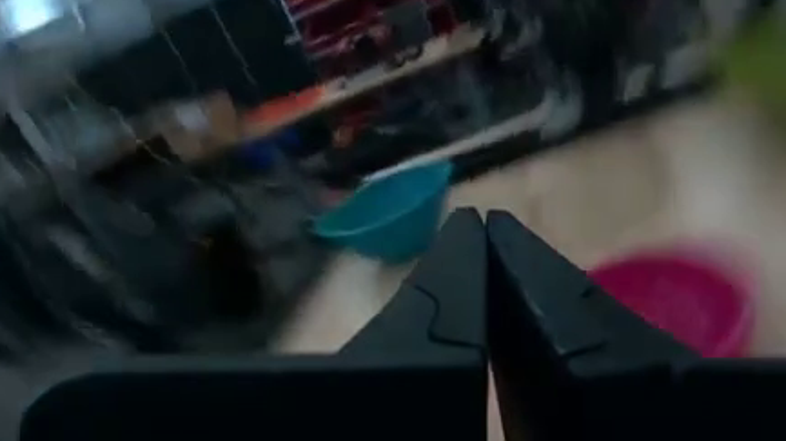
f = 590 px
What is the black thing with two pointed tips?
The gripper's jaws
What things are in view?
Two bowls, a table, a black gripper, background clutter
Relative to the gripper's current aim, how far over and up or down is the magenta bowl near (x=677, y=296)?
You'd go 12.9 centimeters to the right and 15.5 centimeters down.
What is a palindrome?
A palindrome is a word or phrase that reads the same forwards and backwards.
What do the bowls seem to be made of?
Probably plastic
